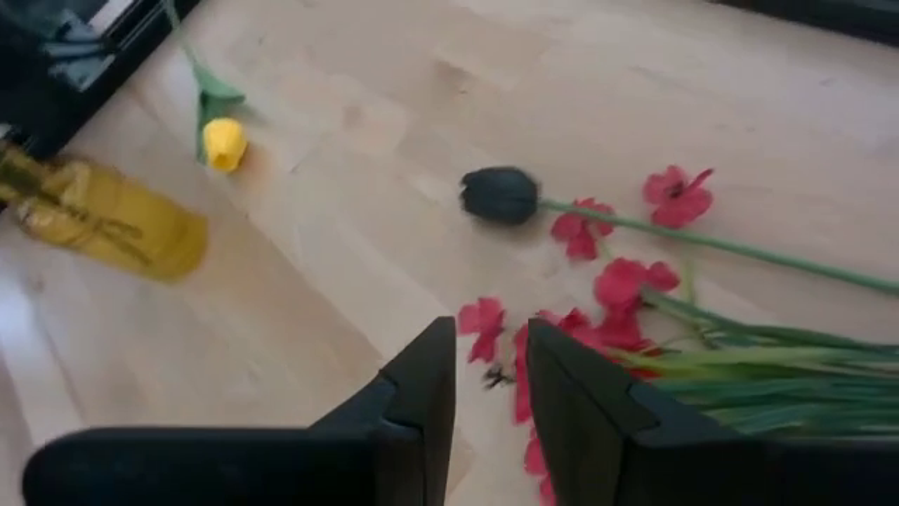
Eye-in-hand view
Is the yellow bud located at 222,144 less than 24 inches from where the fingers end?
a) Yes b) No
a) Yes
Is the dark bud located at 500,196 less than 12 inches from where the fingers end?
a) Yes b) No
a) Yes
